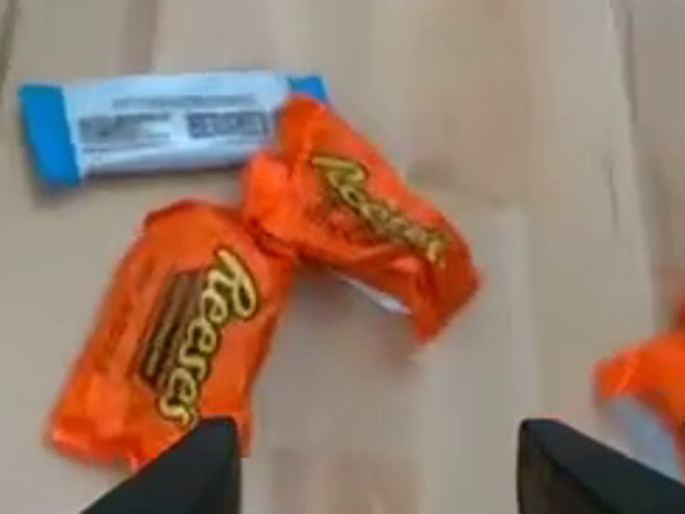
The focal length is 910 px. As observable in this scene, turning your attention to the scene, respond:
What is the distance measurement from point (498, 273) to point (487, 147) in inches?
1.90

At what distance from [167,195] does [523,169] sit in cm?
12.7

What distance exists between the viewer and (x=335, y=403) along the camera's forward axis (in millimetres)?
261

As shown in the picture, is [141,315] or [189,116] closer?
[141,315]

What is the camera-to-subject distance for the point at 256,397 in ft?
0.831

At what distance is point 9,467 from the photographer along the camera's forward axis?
0.224 metres

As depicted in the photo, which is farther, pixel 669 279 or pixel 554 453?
pixel 669 279

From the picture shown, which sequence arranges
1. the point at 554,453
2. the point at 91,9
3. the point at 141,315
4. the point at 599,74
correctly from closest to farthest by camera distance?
the point at 554,453 < the point at 141,315 < the point at 91,9 < the point at 599,74

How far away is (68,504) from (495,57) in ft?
0.712

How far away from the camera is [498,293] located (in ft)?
0.971

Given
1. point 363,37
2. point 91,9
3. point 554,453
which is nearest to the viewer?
point 554,453

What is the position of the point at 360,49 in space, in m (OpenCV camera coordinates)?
(0.006, -0.072, 0.320)

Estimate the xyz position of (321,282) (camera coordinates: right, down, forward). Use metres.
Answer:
(-0.007, 0.008, 0.275)

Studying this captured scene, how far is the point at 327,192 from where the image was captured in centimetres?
26.5

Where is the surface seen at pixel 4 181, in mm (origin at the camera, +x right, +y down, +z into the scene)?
(-96, -22, 255)

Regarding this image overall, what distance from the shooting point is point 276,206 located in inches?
10.22

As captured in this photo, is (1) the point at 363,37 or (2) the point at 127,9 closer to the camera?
(2) the point at 127,9

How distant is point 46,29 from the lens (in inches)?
11.06

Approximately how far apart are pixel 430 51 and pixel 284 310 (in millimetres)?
119

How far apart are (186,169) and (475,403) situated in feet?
0.368

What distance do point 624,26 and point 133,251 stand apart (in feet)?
0.745

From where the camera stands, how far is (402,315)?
0.278 m

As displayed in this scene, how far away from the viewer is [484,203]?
0.309 metres
